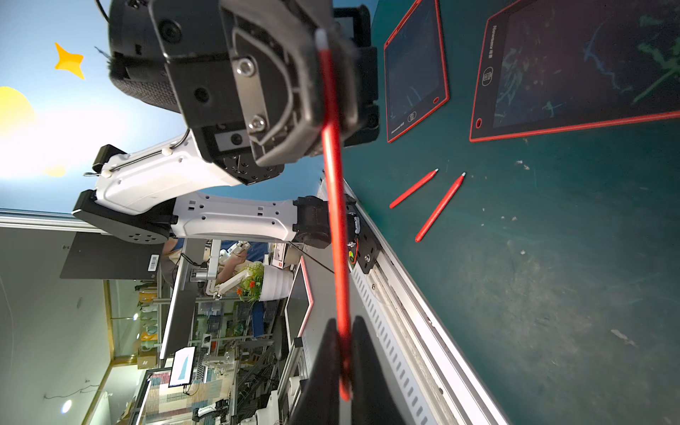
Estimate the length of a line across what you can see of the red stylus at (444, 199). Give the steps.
Actual span ~ 11.3 cm
Endpoints: (415, 241), (465, 172)
Apparent span = sqrt((465 - 415)**2 + (241 - 172)**2) = 85 px
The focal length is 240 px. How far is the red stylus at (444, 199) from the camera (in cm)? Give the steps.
Depth = focal length * actual span / apparent span = 240 * 11.3 / 85 = 31.9 cm
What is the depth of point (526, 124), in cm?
23.8
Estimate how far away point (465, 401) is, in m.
0.262
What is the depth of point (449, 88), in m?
0.334
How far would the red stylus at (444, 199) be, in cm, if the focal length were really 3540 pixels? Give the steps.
Depth = focal length * actual span / apparent span = 3540 * 11.3 / 85 = 470.6 cm
